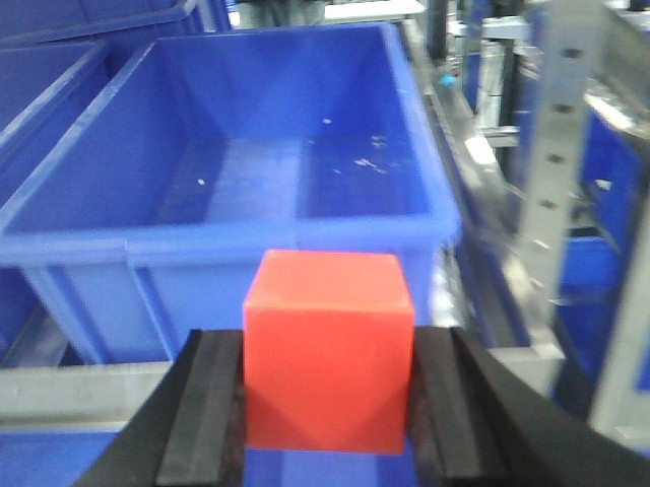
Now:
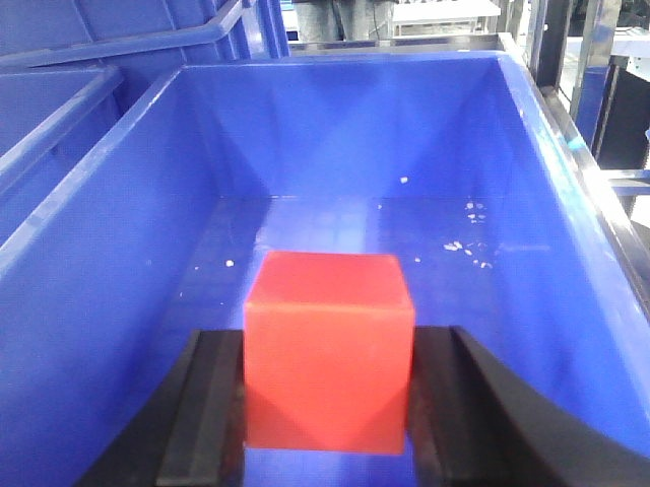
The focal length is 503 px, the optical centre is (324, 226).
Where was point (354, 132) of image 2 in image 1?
[288, 85]
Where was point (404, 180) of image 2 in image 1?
[327, 121]
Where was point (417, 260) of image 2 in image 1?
[338, 172]
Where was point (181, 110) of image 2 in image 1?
[158, 70]
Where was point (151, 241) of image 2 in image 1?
[146, 159]
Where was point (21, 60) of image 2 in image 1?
[29, 38]
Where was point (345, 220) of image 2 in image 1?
[285, 152]
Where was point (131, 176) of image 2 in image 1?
[131, 109]
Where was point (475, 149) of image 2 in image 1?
[375, 94]
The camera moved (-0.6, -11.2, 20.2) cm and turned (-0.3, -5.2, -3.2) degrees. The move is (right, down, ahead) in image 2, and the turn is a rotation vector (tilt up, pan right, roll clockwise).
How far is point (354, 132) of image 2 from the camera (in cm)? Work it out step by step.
Same point in image 1: (288, 85)
Lens distortion: small
With the camera's turn undone = (288, 85) rotated by (0.3, 5.2, 3.2) degrees = (342, 82)
Parallax in y = 82 − 132 = -50 px
Pixels from centre = 82 − 226 = -144 px
Depth = (focal length × move down − pixels from centre × move ahead) / parallax = (503 × (-11.2) − (-144) × 20.2) / (-50) = (-5633.6 − (-2908.8)) / (-50) = -2724.8 / (-50) = 54.5 cm
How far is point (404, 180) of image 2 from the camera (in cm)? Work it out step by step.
Same point in image 1: (327, 121)
Lens distortion: small
With the camera's turn undone = (327, 121) rotated by (0.3, 5.2, 3.2) degrees = (379, 119)
Parallax in y = 119 − 180 = -61 px
Pixels from centre = 119 − 226 = -107 px
Depth = (focal length × move down − pixels from centre × move ahead) / parallax = (503 × (-11.2) − (-107) × 20.2) / (-61) = (-5633.6 − (-2161.4)) / (-61) = -3472.2 / (-61) = 56.9 cm
